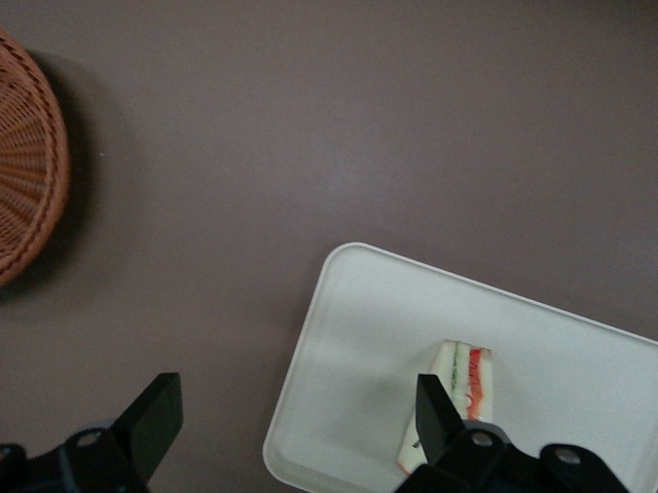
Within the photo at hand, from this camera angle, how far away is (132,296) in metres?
0.427

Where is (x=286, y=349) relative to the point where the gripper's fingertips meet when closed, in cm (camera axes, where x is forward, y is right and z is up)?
(25.3, -3.5, -5.0)

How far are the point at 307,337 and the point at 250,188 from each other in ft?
0.540

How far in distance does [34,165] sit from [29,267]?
111mm

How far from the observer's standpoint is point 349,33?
39.4cm

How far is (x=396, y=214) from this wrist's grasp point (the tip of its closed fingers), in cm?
26.3

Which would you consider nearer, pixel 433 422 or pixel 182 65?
pixel 433 422

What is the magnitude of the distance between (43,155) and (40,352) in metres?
0.216

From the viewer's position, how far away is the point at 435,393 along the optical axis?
0.129 meters

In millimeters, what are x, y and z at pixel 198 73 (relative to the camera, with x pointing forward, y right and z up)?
(409, -137, 184)

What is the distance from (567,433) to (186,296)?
41.2cm

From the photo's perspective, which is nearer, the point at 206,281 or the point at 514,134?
the point at 514,134

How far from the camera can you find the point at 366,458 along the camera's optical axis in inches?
16.28

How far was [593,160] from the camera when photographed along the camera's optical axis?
380 millimetres

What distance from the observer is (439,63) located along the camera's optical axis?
0.388 m

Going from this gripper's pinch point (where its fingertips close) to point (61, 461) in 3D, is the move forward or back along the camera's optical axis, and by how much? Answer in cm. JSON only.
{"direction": "back", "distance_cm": 6.6}

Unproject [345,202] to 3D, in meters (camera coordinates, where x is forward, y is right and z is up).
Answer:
(0.403, 0.014, 0.049)

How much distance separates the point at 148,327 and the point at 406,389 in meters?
0.281

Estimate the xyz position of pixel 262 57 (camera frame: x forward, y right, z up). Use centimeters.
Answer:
(40.3, -7.0, 19.8)

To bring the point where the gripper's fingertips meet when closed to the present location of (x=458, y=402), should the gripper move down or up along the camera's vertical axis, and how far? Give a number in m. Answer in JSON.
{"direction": "down", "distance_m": 0.084}

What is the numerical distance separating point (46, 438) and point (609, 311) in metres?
0.612

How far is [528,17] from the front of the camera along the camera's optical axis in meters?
0.379

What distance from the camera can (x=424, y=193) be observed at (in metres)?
0.395

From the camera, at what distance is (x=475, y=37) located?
38.4 cm
